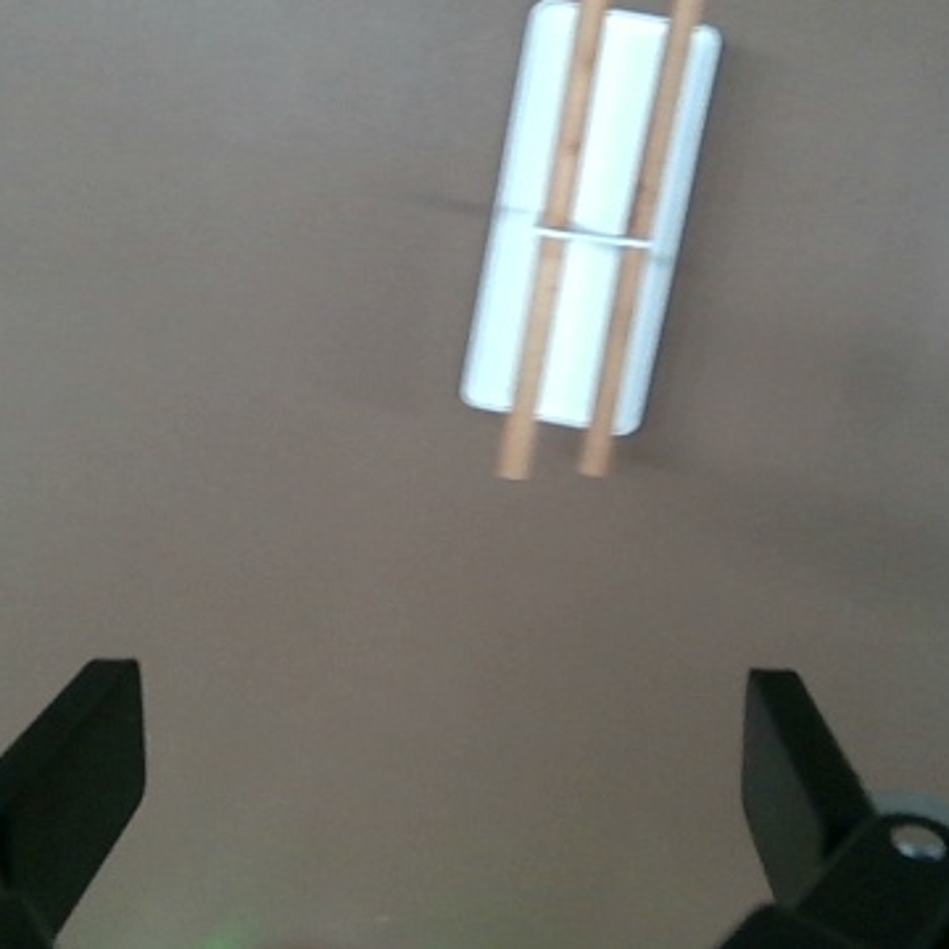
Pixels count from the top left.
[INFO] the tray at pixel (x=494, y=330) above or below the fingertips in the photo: Above
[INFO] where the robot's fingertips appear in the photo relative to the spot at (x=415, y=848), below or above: Above
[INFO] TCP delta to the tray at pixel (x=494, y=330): Right by 0 inches, up by 1 inch, forward by 18 inches
